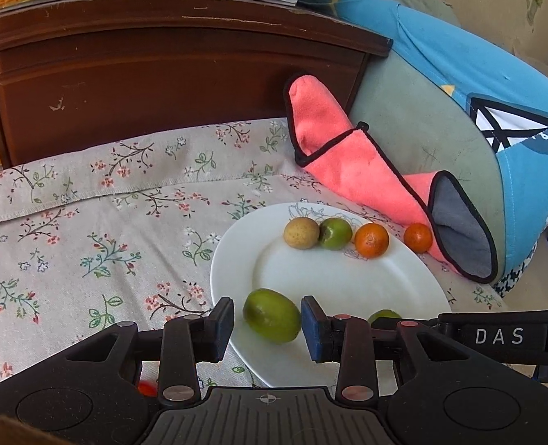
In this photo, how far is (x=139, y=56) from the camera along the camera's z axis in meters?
0.228

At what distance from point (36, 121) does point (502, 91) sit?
18.60 inches

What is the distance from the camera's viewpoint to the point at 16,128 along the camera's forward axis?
199mm

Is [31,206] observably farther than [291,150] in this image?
No

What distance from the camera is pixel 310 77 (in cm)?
32.7

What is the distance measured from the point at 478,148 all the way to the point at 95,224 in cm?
39.9

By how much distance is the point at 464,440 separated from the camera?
39 mm

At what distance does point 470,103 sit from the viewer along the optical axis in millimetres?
279

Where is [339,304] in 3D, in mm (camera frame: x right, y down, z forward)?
(49, 62, 222)

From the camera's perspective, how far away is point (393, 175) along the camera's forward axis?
330 millimetres

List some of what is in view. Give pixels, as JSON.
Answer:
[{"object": "green fruit", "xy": [272, 315]}]

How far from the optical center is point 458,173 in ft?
1.045

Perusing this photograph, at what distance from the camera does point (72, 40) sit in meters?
0.180

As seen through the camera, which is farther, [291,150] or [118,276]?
[291,150]

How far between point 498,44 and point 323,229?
4.911ft

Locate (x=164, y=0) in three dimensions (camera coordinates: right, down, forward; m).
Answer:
(-0.088, -0.183, 0.190)

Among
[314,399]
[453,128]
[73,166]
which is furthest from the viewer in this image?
[453,128]

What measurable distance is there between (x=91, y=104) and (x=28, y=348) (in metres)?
0.214
